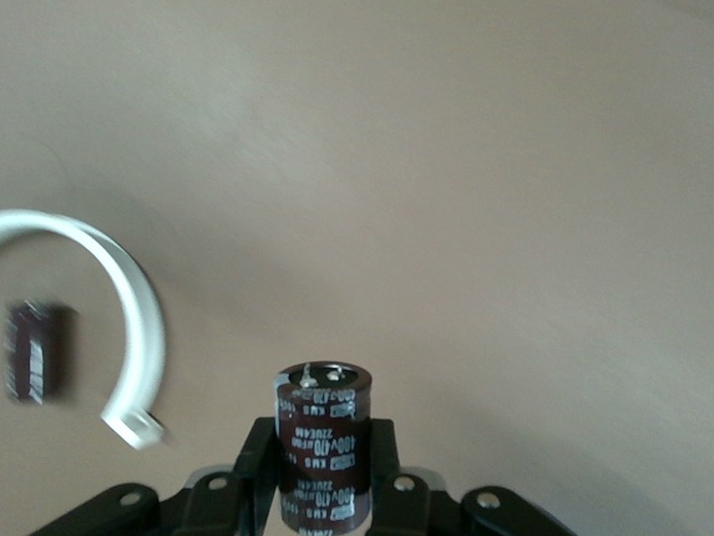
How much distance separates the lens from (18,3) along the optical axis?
12.57 inches

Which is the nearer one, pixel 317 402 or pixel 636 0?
pixel 317 402

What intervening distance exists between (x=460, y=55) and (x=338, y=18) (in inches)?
3.08

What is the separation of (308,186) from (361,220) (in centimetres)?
4.0

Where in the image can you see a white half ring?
[143,319]

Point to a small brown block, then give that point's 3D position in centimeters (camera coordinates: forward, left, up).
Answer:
(36,352), at (30.2, 20.4, -5.4)

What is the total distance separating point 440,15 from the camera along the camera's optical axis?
11.54 inches

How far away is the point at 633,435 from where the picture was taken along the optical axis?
28.7 centimetres

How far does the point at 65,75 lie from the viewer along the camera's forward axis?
317 mm

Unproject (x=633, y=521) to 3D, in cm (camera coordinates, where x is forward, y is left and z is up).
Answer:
(28.8, -16.8, -15.4)

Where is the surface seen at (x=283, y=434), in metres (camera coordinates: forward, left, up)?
(0.141, 0.022, -0.049)

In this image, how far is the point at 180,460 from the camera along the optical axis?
316 millimetres

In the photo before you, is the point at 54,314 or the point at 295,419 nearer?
the point at 295,419

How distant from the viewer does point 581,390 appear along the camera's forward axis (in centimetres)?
29.0

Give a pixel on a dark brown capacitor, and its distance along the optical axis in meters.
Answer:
[323,439], 0.136 meters

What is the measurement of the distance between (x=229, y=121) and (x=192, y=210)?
6.1cm

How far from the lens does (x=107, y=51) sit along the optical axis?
0.314 metres

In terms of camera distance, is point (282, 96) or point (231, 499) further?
point (282, 96)

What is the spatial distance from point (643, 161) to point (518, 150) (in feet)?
0.236

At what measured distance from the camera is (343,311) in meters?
0.303
